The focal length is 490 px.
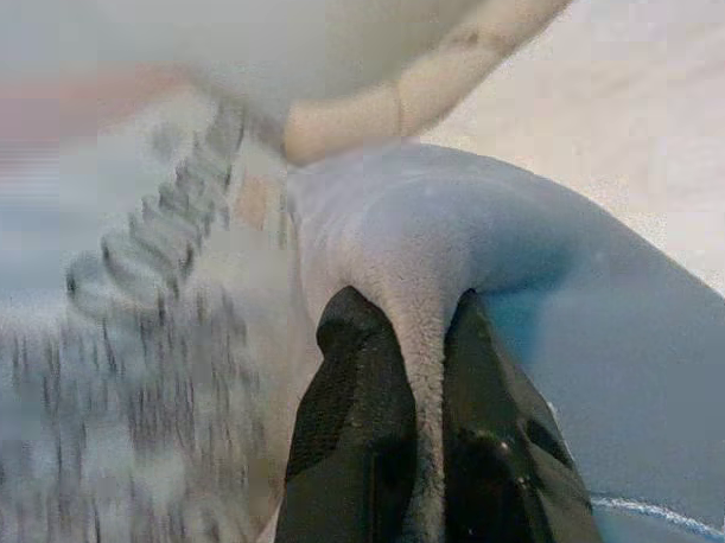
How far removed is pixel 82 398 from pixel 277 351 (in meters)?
0.147

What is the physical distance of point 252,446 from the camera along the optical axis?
272 mm

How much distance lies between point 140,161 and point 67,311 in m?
0.235

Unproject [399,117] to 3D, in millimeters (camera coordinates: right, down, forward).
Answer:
(74, -310, 984)

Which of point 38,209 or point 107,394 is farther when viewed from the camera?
point 38,209

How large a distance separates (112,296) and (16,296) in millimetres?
51

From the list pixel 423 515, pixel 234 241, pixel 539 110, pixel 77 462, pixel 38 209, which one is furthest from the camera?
pixel 539 110

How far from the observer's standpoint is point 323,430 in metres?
0.062

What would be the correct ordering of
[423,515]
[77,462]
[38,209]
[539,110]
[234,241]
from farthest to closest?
1. [539,110]
2. [234,241]
3. [38,209]
4. [77,462]
5. [423,515]

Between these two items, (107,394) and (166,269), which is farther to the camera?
(166,269)

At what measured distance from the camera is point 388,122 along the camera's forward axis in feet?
3.226

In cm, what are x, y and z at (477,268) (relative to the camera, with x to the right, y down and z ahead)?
(2.2, 0.0, 9.1)

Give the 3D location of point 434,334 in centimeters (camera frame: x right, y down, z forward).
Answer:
(1.1, 0.9, 7.2)

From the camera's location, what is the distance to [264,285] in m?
0.416

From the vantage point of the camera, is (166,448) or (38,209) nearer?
(166,448)

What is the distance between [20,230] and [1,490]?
164mm

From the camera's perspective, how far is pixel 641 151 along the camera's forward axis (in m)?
0.521

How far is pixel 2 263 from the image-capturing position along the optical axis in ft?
0.841

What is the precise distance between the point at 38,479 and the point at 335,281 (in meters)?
0.175

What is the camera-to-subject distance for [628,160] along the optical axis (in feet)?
1.719

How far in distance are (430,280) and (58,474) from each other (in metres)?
0.190

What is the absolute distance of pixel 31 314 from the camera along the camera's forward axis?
242mm

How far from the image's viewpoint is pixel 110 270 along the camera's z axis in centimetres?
30.6
